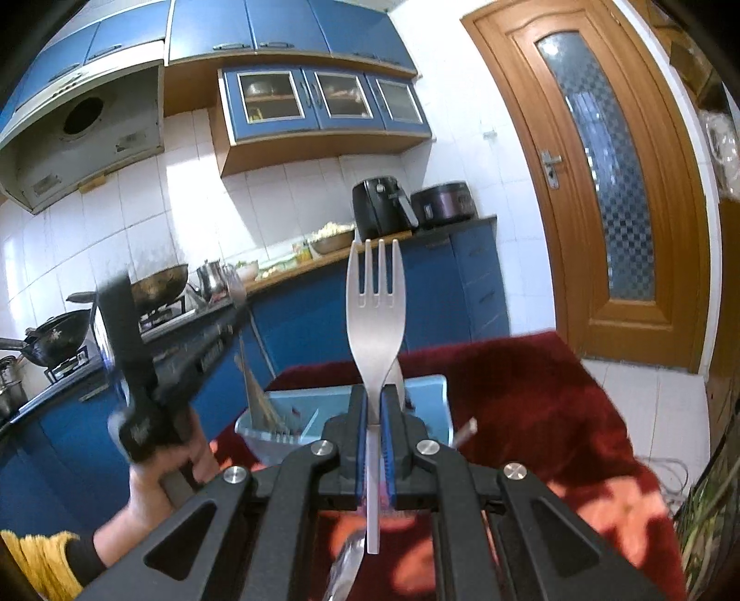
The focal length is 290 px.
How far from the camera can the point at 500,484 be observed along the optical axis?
0.199 feet

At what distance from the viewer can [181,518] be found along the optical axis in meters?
0.042

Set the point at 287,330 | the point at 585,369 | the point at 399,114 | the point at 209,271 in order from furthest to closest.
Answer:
1. the point at 399,114
2. the point at 209,271
3. the point at 287,330
4. the point at 585,369

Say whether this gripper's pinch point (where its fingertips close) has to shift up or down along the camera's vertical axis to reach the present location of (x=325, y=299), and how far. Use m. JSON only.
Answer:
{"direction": "up", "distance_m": 0.100}

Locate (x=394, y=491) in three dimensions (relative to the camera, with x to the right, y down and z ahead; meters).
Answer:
(0.006, 0.044, 0.064)

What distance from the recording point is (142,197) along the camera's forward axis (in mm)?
818

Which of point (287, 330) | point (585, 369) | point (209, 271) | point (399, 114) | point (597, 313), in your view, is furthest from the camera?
point (399, 114)

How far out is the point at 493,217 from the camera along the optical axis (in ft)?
4.224

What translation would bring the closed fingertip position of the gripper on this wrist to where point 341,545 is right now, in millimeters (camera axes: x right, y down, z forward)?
(-27, 157, 58)

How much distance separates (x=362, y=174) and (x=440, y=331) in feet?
3.220

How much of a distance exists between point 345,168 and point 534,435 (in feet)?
4.953

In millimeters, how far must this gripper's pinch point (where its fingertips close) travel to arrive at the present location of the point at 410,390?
104

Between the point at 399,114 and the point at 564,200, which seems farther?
the point at 399,114

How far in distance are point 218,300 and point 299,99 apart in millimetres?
881

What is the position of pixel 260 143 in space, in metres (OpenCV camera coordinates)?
(-0.415, -0.668, 0.856)

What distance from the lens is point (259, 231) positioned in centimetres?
115.3

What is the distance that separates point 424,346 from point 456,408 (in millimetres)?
742

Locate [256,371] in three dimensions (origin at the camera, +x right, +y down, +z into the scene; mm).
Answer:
(-305, 134, 706)

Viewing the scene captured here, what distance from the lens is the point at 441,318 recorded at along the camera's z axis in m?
1.120

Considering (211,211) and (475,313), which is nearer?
(211,211)

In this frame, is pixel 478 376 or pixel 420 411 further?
pixel 478 376

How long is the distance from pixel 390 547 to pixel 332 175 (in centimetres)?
151.0

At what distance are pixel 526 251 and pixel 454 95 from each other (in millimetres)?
926

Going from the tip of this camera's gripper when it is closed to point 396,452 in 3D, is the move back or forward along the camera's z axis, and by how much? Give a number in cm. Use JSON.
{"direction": "back", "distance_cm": 5.6}

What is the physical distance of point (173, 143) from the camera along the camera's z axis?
2.790 ft

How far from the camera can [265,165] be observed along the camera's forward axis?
1112mm

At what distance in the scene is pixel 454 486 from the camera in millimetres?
58
